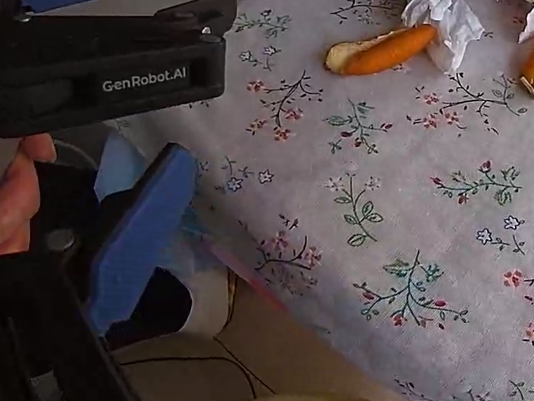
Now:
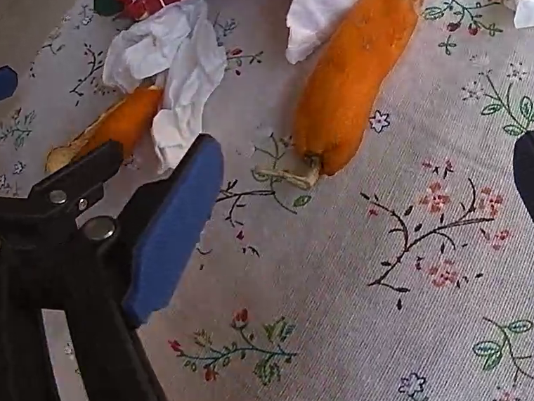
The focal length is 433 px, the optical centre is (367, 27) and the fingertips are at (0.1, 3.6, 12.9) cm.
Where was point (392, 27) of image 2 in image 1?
out of view
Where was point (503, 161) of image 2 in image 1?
out of view
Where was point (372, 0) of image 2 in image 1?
out of view
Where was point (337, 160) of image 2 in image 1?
out of view
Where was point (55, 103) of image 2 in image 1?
[316, 17]
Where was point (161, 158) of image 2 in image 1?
[441, 68]
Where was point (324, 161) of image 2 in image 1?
out of view
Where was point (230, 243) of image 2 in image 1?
[479, 124]
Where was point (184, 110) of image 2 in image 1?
[453, 46]
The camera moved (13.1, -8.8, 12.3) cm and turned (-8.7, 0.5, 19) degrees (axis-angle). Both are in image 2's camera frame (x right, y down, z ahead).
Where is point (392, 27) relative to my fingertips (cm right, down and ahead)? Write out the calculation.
Same point in image 1: out of view, so can't triangulate
Estimated depth ≈ 17.3 cm
Right of the camera = (x − centre x) × depth / focal length = (392 − 367) × 17.3 / 433 = 1.0 cm
Down from the camera = (y − centre y) × depth / focal length = (27 − 27) × 17.3 / 433 = 0.0 cm
Offset = (right, down, depth) − fingertips = (1.0, 0.0, 17.3) − (0.1, 3.6, 12.9) = (0.9, -3.6, 4.4) cm
Would the fingertips close on that exact spot? no
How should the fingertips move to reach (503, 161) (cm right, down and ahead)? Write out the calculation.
Same point in image 1: out of view, so can't triangulate
Estimated depth ≈ 14.8 cm
Right of the camera ≈ 5.0 cm
Down from the camera ≈ 4.9 cm
Offset = (right, down, depth) − fingertips = (5.0, 4.9, 14.8) − (0.1, 3.6, 12.9) = (4.9, 1.3, 1.9) cm
Would the fingertips close on that exact spot? maybe
